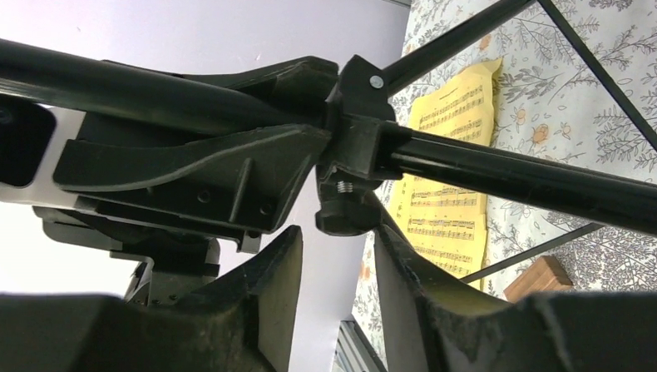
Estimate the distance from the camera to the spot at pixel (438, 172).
~12.3 cm.
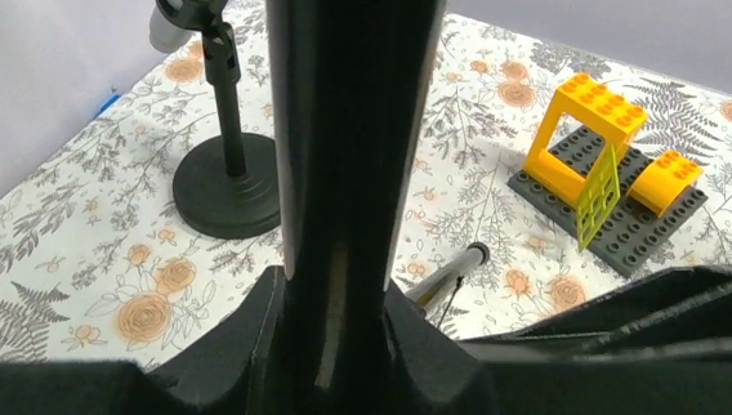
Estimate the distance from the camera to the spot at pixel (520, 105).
~58.5 cm.
